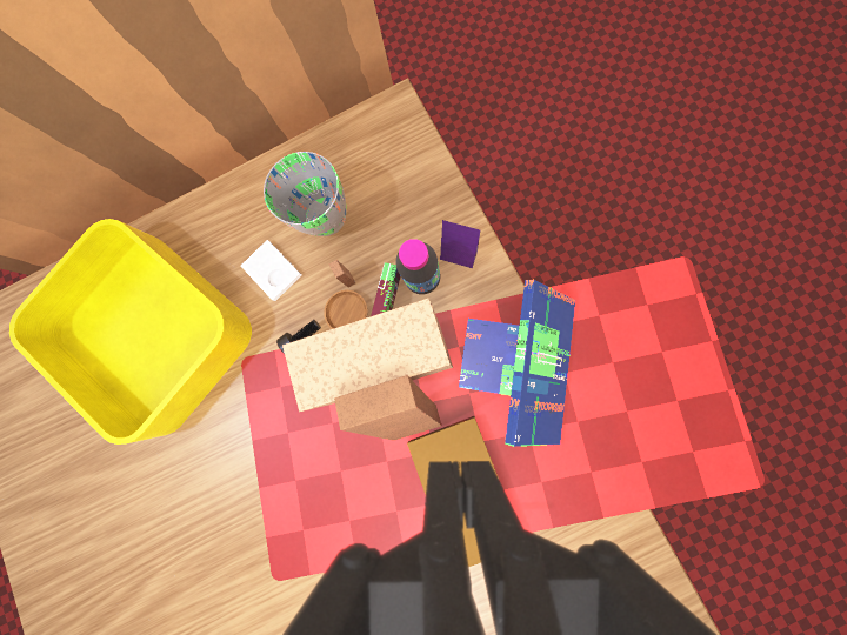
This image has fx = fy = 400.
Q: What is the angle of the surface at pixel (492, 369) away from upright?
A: Around 90 deg.
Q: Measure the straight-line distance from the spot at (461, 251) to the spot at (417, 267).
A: Around 91 mm.
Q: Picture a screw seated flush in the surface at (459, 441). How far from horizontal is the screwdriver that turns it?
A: Around 90 deg.
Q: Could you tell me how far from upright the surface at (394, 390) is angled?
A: Around 78 deg.
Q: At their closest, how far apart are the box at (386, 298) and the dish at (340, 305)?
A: Around 11 mm.
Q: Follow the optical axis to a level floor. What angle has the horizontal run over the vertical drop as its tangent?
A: Around 9 deg.
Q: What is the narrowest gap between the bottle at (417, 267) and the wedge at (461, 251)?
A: Around 9 mm.
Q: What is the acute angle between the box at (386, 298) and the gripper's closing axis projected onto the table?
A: Around 76 deg.
